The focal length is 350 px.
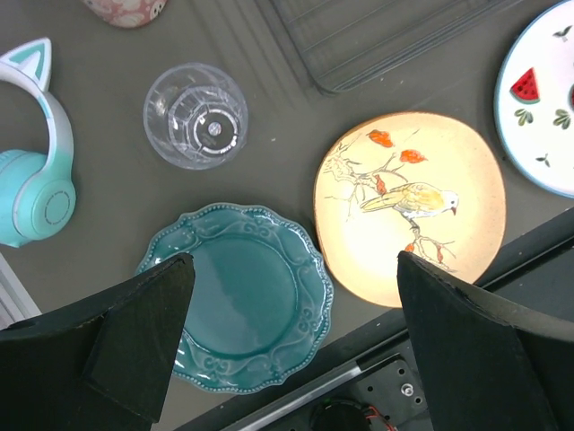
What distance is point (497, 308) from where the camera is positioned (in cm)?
8.6

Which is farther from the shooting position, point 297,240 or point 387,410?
point 387,410

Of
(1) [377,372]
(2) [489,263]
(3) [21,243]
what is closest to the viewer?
(3) [21,243]

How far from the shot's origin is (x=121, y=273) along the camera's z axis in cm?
37.8

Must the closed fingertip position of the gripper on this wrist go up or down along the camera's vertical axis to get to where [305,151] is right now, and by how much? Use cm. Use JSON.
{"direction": "up", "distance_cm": 8.7}

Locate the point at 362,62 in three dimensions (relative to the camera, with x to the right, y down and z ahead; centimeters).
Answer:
(7.4, -16.0, 36.3)

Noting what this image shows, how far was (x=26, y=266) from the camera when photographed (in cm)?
37.5

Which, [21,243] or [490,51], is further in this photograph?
[490,51]

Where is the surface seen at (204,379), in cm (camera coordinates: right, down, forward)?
(-9.3, 17.3, 37.0)

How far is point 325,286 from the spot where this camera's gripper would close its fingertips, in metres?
0.223

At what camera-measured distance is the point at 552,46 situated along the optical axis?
358 millimetres

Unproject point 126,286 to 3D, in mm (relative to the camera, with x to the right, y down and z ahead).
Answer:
(-50, 21, 105)

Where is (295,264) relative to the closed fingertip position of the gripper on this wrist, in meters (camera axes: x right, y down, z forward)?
(0.003, 0.031, 0.219)

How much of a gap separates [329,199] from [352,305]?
0.404ft

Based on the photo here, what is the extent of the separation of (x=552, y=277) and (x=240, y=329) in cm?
35.2

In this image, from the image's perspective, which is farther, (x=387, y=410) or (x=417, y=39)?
(x=387, y=410)

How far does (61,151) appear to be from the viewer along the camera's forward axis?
1.082 feet

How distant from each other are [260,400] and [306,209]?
0.234m

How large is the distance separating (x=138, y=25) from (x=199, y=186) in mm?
170

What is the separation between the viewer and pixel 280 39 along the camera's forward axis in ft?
1.177

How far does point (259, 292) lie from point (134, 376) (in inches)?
11.13

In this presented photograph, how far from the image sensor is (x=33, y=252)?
1.226 feet

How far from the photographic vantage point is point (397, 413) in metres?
0.398

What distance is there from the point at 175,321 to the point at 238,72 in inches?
11.76

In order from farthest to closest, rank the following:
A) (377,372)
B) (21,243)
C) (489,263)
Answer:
(377,372) > (489,263) > (21,243)

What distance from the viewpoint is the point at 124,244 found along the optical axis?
1.231 feet

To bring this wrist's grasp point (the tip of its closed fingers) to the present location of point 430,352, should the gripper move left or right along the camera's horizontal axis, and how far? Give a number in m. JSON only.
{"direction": "right", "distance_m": 0.044}
